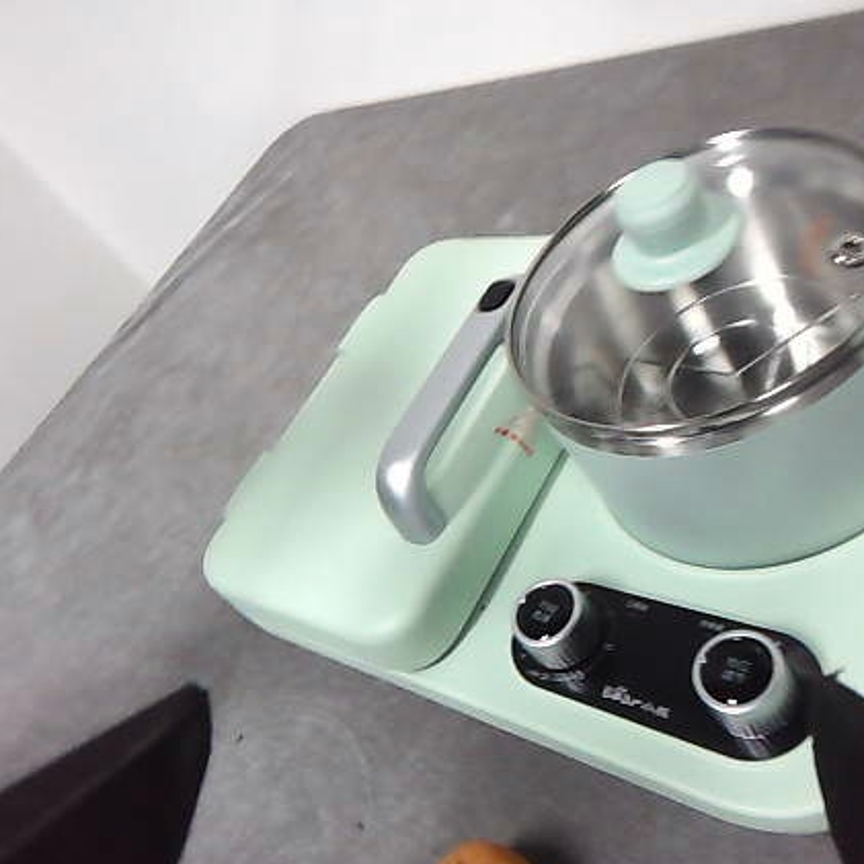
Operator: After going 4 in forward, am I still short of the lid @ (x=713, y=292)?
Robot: yes
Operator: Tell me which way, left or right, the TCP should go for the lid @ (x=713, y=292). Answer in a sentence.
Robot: Relative to my fingers, the lid @ (x=713, y=292) is on my right.
